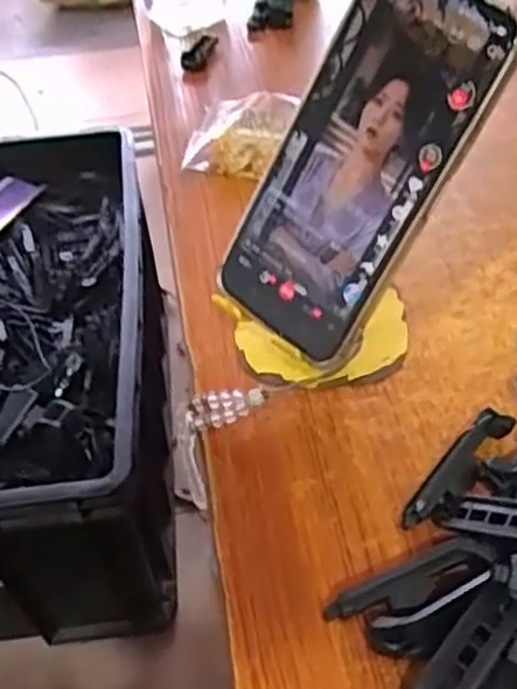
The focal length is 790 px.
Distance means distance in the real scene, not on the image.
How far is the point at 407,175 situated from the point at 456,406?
0.388ft

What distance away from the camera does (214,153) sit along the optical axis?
20.84 inches

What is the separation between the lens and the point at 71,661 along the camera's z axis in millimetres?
902

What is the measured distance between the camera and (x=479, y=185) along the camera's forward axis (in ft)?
1.719

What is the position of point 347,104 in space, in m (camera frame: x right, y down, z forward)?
(0.040, -0.105, 0.360)

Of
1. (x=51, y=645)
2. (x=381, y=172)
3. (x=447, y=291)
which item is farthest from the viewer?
(x=51, y=645)

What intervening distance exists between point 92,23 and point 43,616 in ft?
4.911

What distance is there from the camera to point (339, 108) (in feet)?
1.187

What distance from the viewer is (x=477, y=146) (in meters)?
0.560

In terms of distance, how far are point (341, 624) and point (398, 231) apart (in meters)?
0.168

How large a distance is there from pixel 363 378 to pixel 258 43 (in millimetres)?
379

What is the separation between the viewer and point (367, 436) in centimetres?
37.9

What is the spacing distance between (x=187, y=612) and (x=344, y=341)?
66.8 centimetres

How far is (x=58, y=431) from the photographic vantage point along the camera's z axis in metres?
0.807

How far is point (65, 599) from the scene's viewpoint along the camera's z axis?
3.023ft

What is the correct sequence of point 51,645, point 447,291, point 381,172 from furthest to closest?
point 51,645
point 447,291
point 381,172

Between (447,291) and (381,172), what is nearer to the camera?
(381,172)

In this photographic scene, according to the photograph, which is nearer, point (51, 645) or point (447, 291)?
point (447, 291)

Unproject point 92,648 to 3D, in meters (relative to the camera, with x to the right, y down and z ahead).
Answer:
(-0.192, 0.357, 0.912)

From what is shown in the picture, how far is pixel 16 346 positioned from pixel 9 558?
0.245 meters

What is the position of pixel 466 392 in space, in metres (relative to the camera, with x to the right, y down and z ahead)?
(0.105, 0.025, 0.395)

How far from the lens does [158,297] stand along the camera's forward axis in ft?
4.319
